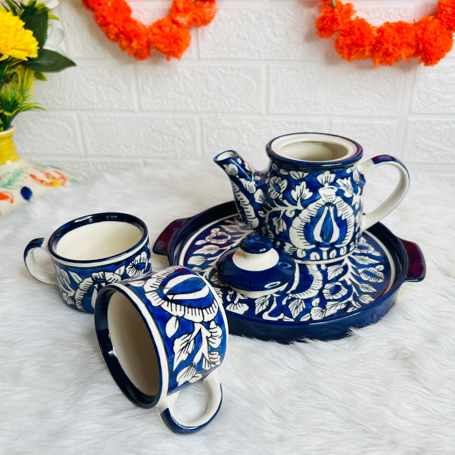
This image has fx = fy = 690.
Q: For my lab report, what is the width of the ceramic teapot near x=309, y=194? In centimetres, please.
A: 15.1 cm.
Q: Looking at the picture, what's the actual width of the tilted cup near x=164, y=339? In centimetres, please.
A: 9.5 cm.
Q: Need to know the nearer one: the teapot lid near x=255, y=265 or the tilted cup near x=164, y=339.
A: The tilted cup.
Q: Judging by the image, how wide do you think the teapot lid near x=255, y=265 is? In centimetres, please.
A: 6.7 cm.
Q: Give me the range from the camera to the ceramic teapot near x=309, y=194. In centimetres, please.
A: 60.1 cm.
